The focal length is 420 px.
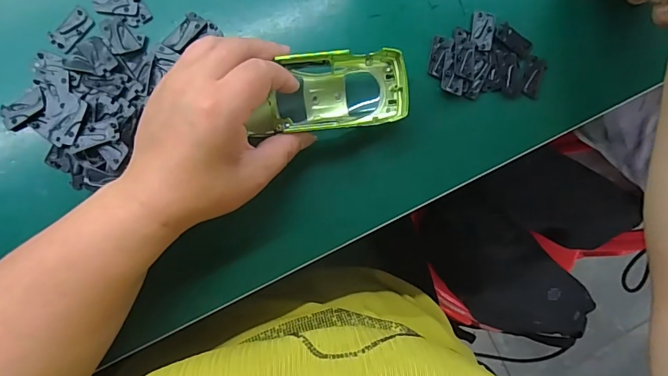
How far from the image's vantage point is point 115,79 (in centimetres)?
29.9

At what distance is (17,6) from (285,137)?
0.218 metres

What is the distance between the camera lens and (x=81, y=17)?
0.303m

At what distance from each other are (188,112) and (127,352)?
0.176 meters

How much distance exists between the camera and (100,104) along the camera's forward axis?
29.5 centimetres

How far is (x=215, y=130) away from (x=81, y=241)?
10.4 cm

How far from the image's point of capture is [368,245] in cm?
61.9

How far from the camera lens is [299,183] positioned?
325 millimetres

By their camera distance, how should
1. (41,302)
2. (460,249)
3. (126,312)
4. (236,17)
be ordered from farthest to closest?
1. (460,249)
2. (236,17)
3. (126,312)
4. (41,302)

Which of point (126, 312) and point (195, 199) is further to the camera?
point (126, 312)

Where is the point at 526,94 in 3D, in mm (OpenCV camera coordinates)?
(160, -77, 347)

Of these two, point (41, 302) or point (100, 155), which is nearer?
point (41, 302)

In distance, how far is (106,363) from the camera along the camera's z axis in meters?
0.281

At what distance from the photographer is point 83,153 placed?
0.292 m

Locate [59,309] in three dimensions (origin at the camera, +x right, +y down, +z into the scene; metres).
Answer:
(-0.156, 0.069, 0.237)

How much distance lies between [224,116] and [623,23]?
0.338 metres

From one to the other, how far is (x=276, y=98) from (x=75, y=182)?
0.156m

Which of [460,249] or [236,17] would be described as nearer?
[236,17]

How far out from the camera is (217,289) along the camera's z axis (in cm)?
31.3

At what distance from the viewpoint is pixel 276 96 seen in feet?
1.024

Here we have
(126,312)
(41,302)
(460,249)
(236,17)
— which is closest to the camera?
(41,302)

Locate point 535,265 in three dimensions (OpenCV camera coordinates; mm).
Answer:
(277, 107, 578)

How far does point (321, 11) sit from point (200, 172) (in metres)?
0.178
